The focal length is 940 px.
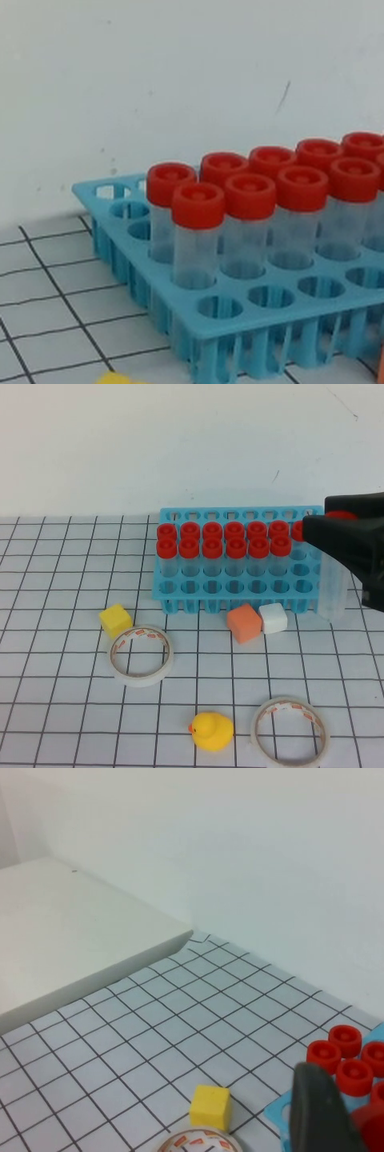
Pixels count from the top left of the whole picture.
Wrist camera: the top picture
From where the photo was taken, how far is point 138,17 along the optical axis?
67.5cm

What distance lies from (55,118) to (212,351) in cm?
23.7

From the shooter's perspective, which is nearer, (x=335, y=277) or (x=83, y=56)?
(x=335, y=277)

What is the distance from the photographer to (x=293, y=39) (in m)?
0.74

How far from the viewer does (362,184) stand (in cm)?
55.6

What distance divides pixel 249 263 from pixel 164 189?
0.07 metres

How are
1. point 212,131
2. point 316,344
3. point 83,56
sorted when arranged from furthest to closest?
point 212,131
point 83,56
point 316,344

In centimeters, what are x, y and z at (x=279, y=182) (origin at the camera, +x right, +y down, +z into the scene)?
(4.9, -0.5, 54.9)

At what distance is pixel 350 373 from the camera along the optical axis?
22.31 inches

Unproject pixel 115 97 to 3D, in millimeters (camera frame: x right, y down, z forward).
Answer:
(-55, -69, 694)

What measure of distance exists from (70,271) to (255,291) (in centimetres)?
15.6

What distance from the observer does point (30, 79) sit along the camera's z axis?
2.159 ft

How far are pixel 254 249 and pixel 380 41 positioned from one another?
0.29m

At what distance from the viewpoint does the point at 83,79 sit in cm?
67.7

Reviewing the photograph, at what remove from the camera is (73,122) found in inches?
27.08

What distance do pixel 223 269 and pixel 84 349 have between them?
97 mm

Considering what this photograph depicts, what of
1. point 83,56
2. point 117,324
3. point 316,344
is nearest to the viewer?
point 316,344

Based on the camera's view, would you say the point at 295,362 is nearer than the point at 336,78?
Yes

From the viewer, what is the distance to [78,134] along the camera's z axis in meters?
0.69

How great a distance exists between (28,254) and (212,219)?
191mm

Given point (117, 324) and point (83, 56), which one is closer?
point (117, 324)

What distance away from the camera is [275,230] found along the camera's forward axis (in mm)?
566

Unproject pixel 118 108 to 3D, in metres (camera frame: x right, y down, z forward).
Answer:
(-0.054, -0.062, 0.700)
